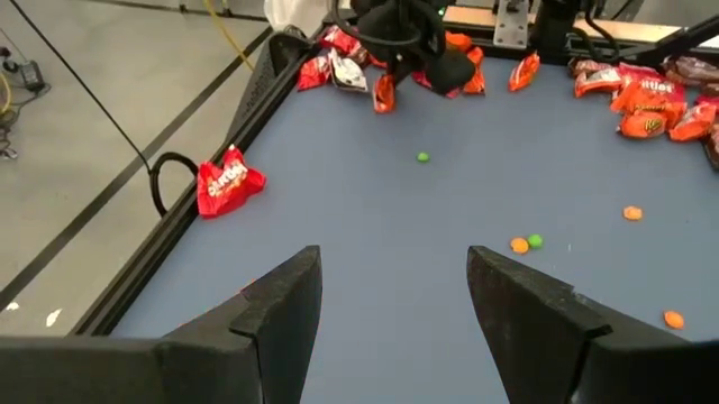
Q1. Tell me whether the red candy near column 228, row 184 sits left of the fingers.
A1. yes

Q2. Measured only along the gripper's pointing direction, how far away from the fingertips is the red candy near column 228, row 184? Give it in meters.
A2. 0.282 m

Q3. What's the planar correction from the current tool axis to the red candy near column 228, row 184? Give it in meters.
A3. left: 0.156 m, down: 0.058 m

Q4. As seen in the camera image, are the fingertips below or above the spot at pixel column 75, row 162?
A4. below

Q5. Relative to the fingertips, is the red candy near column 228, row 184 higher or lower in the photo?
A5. higher

